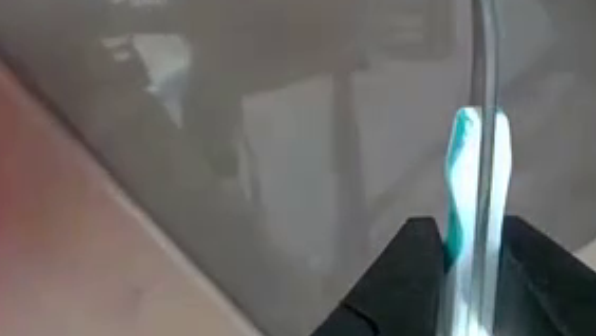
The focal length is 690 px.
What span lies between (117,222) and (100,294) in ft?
0.07

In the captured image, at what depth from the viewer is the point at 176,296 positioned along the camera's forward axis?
180mm

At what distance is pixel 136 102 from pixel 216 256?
0.142 ft

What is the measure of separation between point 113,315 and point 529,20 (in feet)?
0.41

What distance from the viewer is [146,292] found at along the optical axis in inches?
7.05

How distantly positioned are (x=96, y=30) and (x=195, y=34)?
0.80 inches

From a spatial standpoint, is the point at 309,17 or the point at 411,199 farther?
the point at 411,199

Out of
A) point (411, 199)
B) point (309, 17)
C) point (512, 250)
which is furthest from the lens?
point (411, 199)

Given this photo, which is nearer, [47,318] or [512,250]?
[512,250]

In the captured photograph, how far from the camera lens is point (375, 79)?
160mm

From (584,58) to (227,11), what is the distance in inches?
3.44

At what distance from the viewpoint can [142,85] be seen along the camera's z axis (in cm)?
15.5

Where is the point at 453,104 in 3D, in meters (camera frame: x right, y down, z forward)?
(0.038, -0.016, 0.164)

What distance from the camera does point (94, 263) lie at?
17.4 cm

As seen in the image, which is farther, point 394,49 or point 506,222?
point 394,49

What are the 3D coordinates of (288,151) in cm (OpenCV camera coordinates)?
(-0.2, -0.4, 16.5)

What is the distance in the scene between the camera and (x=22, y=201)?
16.6 cm

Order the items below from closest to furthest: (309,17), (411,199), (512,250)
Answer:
(512,250) → (309,17) → (411,199)

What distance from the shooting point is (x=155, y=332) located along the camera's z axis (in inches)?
7.26

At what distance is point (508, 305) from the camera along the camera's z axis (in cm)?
8.5

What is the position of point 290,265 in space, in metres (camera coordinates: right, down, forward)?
(-0.001, 0.024, 0.178)

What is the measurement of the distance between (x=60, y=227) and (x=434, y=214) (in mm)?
90

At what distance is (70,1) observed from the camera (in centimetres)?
14.6
